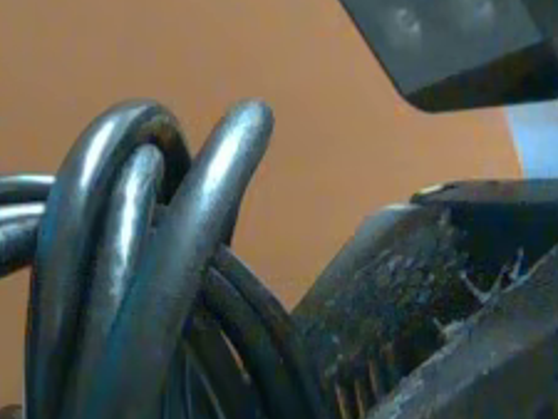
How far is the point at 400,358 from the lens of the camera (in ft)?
0.546

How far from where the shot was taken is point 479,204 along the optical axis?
0.169 metres

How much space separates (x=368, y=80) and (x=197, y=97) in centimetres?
15.8

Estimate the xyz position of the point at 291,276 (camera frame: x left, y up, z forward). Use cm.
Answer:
(-0.8, -6.8, 86.1)

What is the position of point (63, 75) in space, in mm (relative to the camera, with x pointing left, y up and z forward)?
(207, 130, 756)

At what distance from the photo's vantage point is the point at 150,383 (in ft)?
0.268

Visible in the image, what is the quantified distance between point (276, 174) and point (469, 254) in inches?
25.38

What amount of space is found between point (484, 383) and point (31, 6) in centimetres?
69.0

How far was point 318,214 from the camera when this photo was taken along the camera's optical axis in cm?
83.4

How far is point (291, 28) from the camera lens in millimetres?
754

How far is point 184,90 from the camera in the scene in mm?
771

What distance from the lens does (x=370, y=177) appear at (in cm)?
82.1

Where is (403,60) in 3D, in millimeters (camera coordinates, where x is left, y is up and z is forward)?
(-24, 30, 169)

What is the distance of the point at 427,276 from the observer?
0.172 m

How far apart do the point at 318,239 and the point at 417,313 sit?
67.5 cm

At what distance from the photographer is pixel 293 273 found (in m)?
0.860

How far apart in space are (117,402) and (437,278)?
10.4cm

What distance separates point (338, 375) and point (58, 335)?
8.3 cm
